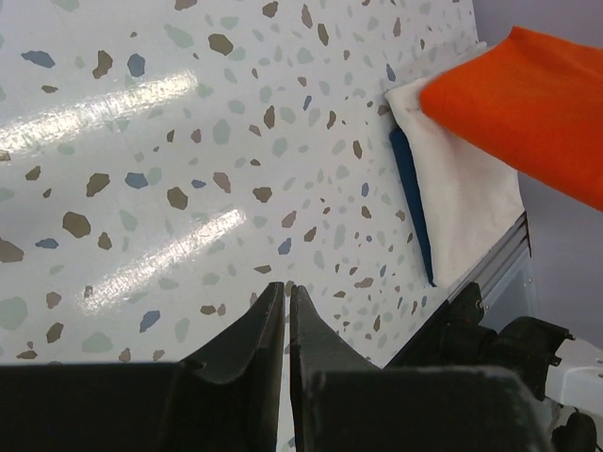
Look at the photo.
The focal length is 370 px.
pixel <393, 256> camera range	457 mm.
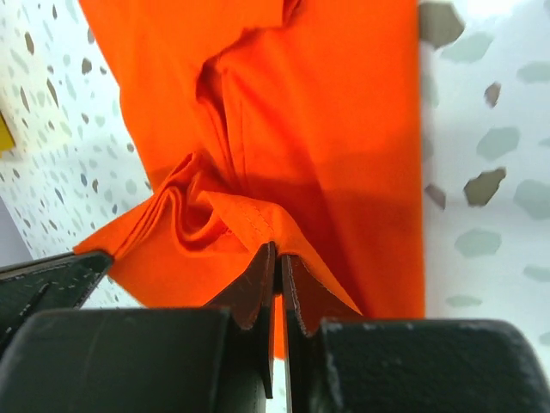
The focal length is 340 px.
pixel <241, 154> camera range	196 mm.
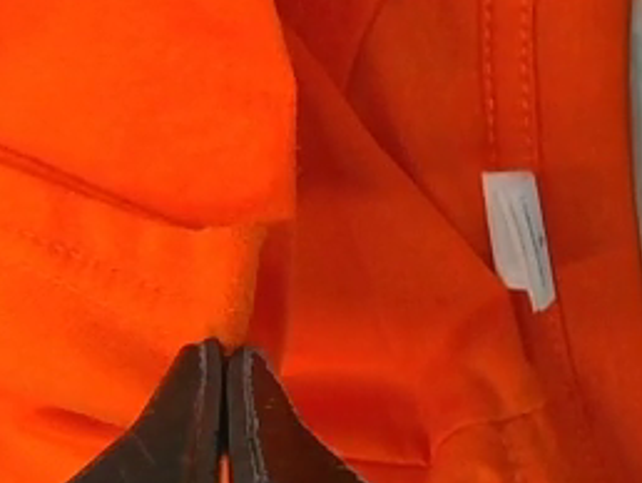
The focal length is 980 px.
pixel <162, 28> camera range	186 mm.
